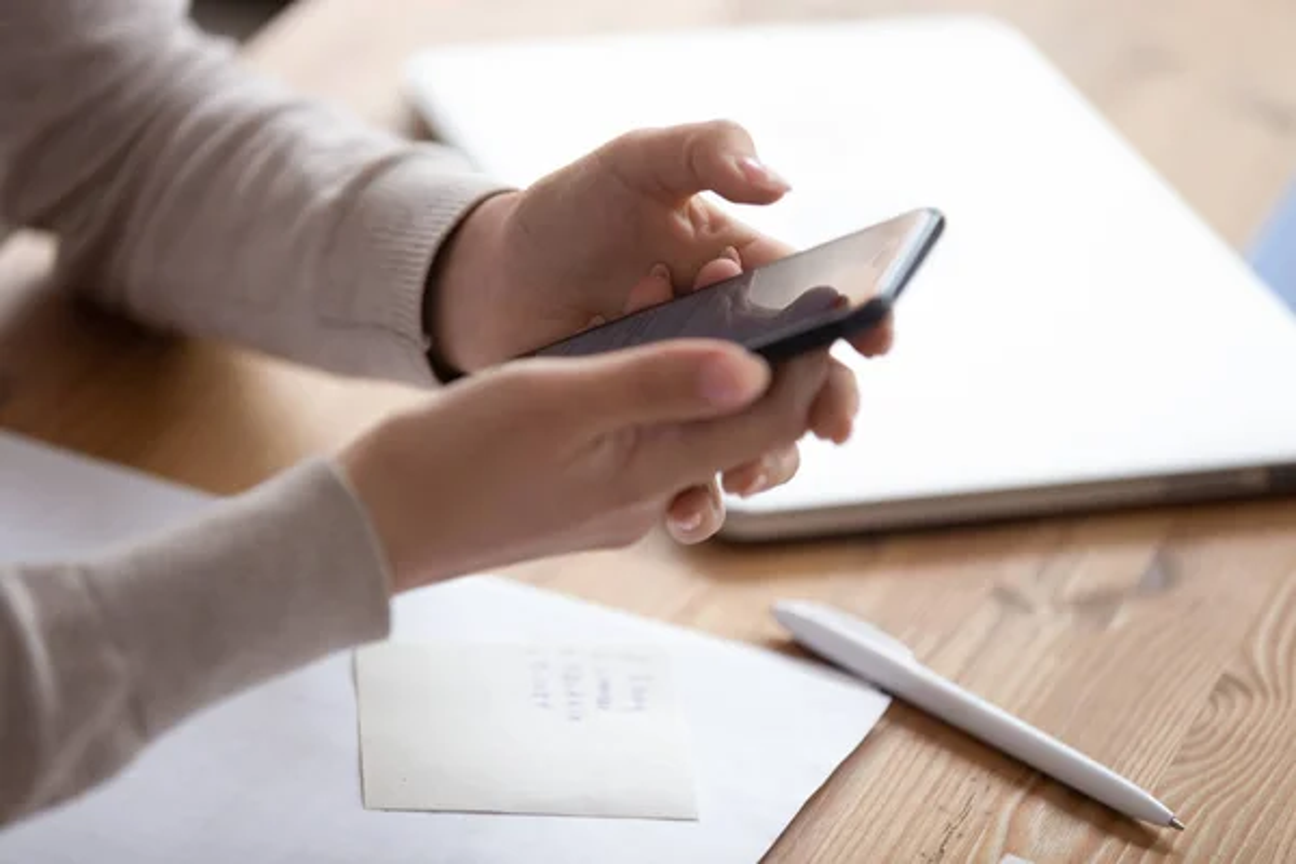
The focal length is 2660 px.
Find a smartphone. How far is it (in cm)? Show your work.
Pixel: (785, 297)
Edges: (534, 353), (940, 232)
Span in the image = sqrt((940 - 534)^2 + (353 - 232)^2) = 424 px
Actual span ≈ 9.8 cm
Distance from the camera = focal length * actual span / span in the image = 2660 * 9.8 / 424 = 61.5 cm
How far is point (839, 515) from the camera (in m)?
0.733
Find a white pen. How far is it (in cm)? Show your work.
Pixel: (960, 705)
Edges: (778, 605), (1180, 830)
Span in the image = sqrt((1180 - 778)^2 + (830 - 605)^2) = 461 px
Actual span ≈ 11.8 cm
Distance from the camera = focal length * actual span / span in the image = 2660 * 11.8 / 461 = 68.1 cm
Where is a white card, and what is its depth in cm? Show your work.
Pixel: (521, 729)
Edges: (361, 716), (685, 741)
Span in the image = sqrt((685 - 361)^2 + (741 - 716)^2) = 325 px
Actual span ≈ 8.2 cm
Distance from the camera = focal length * actual span / span in the image = 2660 * 8.2 / 325 = 67.1 cm
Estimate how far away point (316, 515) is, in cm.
58.5
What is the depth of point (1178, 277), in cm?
83.4
